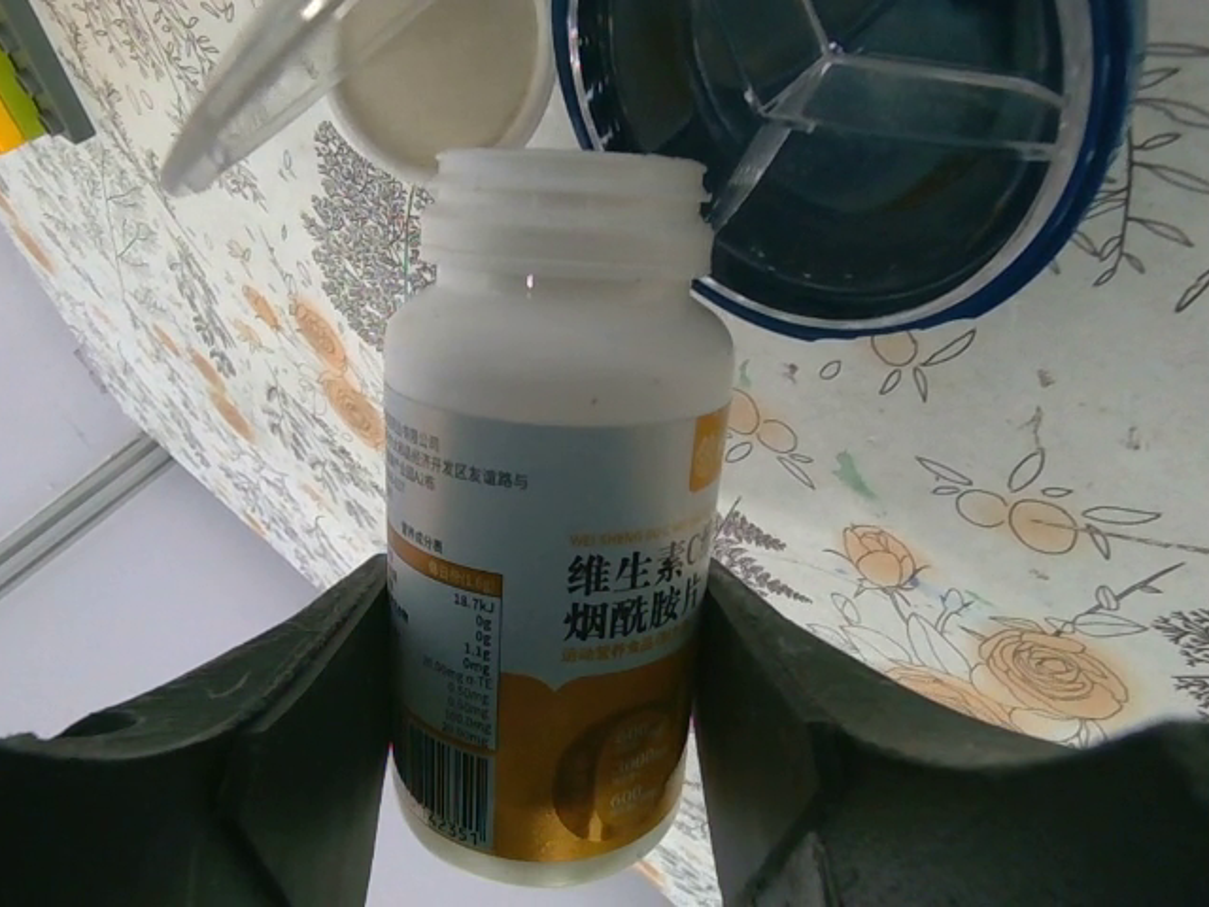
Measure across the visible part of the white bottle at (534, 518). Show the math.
Real span ≈ 4.5 cm
Opposite edges: (388, 518), (713, 518)
Apparent span = 713 − 388 = 325 px
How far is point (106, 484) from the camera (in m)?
0.789
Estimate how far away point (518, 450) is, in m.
0.097
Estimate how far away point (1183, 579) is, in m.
0.128
